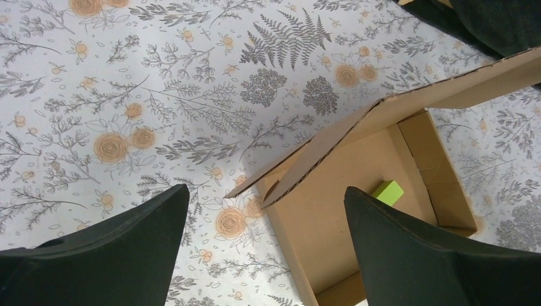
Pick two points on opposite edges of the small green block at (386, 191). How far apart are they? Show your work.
True span ≈ 3.2 cm
Endpoints: (380, 185), (396, 201)
Span in the image = √((396 − 380)² + (201 − 185)²) = 23 px
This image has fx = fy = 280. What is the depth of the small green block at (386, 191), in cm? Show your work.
Depth = focal length × true span ÷ span in the image = 280 × 3.2 ÷ 23 = 39.0 cm
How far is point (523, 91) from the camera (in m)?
0.52
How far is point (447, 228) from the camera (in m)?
0.42
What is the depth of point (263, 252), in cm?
37.1
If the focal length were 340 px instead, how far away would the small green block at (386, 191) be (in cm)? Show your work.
Depth = focal length × true span ÷ span in the image = 340 × 3.2 ÷ 23 = 47.3 cm
